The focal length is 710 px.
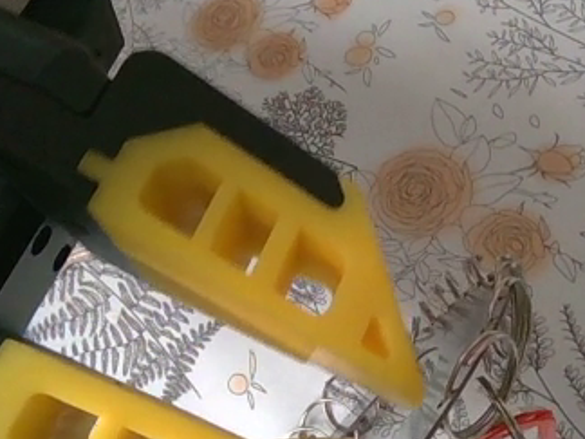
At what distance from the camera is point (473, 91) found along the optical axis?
29.7 cm

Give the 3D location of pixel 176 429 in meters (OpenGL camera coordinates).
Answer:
(-0.017, -0.030, -0.103)

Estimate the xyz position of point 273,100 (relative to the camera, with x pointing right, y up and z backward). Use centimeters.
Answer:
(-0.9, 5.6, -32.9)

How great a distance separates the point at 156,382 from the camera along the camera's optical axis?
11.21 inches

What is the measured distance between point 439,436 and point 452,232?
0.08 m

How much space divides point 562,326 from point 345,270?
15.7 centimetres

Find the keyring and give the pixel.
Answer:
(457, 400)

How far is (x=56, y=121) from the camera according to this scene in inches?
4.03

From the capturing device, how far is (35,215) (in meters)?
0.14

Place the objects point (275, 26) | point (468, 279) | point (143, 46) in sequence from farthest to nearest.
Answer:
point (143, 46) → point (275, 26) → point (468, 279)

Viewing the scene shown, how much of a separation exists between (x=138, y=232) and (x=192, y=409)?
0.609ft

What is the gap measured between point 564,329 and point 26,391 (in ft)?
0.65

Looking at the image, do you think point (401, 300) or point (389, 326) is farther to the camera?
point (401, 300)

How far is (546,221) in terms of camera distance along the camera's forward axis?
10.34 inches

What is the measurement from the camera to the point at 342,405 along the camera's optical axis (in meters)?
0.26

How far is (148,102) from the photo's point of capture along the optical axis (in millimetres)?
107

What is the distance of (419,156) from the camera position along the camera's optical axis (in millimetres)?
292

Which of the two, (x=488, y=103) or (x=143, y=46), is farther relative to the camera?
(x=143, y=46)
